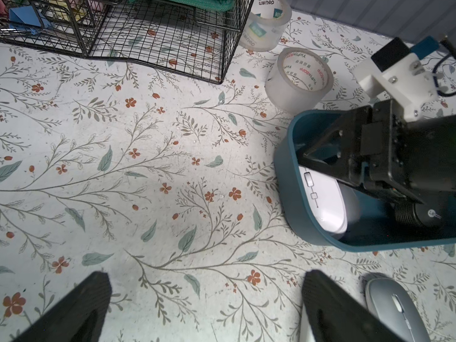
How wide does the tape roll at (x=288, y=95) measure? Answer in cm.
8.9
